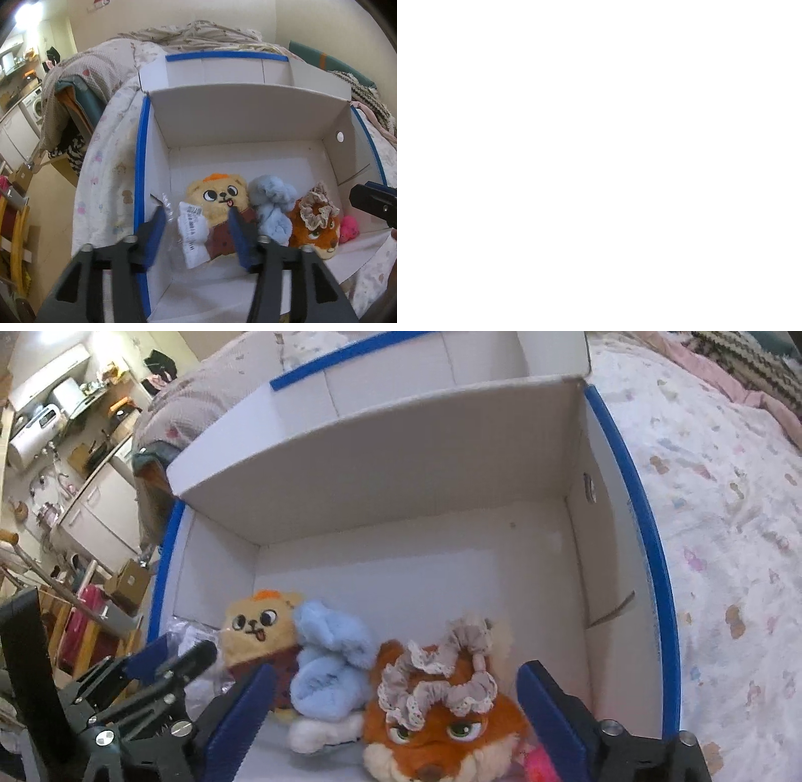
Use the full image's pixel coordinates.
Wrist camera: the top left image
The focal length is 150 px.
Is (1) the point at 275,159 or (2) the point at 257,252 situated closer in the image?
(2) the point at 257,252

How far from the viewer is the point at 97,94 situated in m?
0.360

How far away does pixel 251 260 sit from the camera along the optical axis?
0.061 meters

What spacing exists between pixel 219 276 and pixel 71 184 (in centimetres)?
123.1

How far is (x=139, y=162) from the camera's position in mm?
124

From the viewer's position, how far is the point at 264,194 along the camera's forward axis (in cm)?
16.8

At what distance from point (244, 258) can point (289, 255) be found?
2.5 cm

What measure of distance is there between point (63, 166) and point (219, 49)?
1.197m

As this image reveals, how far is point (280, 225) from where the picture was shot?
0.156 metres

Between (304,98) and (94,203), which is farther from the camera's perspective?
(94,203)

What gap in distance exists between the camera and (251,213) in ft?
0.553

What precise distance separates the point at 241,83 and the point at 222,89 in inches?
0.94

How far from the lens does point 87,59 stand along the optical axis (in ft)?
0.970

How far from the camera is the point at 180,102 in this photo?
0.179 meters

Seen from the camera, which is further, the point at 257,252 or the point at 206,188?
the point at 206,188

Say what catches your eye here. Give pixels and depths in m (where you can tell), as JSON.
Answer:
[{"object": "washing machine", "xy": [35, 106]}, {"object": "pale blue plush", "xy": [271, 204], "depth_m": 0.166}, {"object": "white cardboard box", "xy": [249, 116], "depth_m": 0.208}, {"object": "lace scrunchie", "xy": [317, 209]}, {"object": "orange fox plush", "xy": [317, 236], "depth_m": 0.143}, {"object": "yellow bear plush", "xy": [221, 196], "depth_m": 0.167}]

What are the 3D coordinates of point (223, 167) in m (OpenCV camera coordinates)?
(0.040, 0.010, 0.246)

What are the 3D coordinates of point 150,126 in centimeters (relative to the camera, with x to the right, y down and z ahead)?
(-5.2, -3.8, 16.0)
